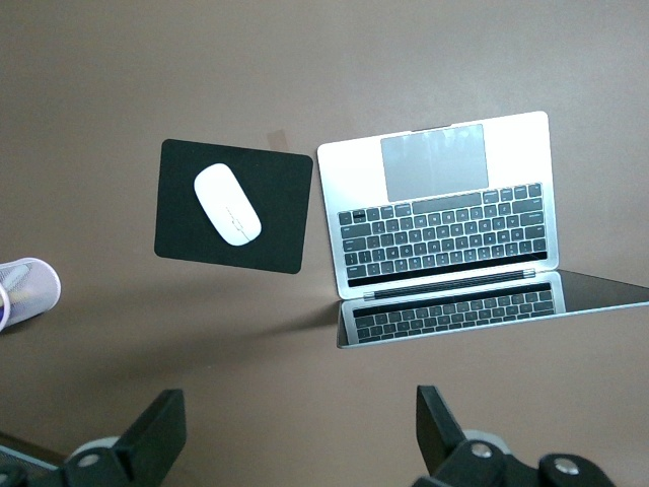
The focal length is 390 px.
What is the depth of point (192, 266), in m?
0.547
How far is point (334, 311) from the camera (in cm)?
55.1
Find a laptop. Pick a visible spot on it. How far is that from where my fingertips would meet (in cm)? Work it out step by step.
Where the fingertips would meet: at (303, 396), depth ≈ 16.4 cm
Laptop: at (440, 213), depth ≈ 52.5 cm
Ahead = object depth − fingertip depth = 52.5 − 16.4 = 36.1 cm
Right of the fingertips ≈ 16.1 cm
Down from the fingertips ≈ -10.8 cm
Total distance = √(ahead² + right² + down²) = √(36.1² + 16.1² + (-10.8)²) = 41.0 cm
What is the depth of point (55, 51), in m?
0.515
